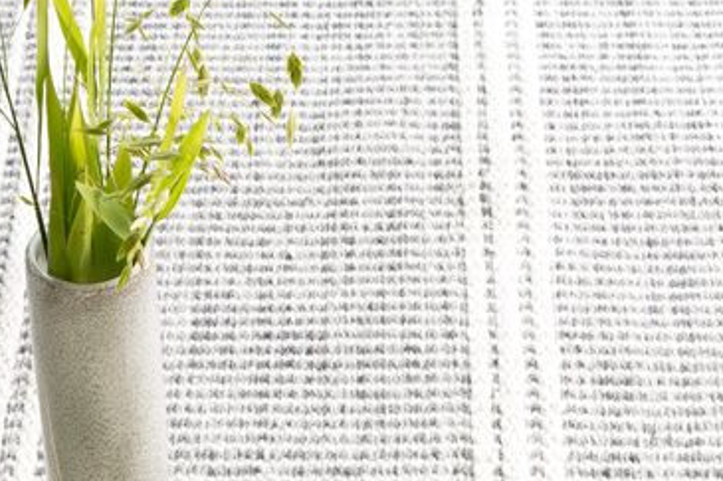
[INFO] camera depth of the vase rim at <78, 288>: 1.48 m
[INFO] point <434, 305> to point <82, 194> depth separation: 0.45 m
[INFO] the tall ceramic vase at <105, 440> observed depth: 1.56 m
[INFO] point <718, 139> camera depth: 2.02 m
[INFO] depth of point <684, 462>: 1.80 m
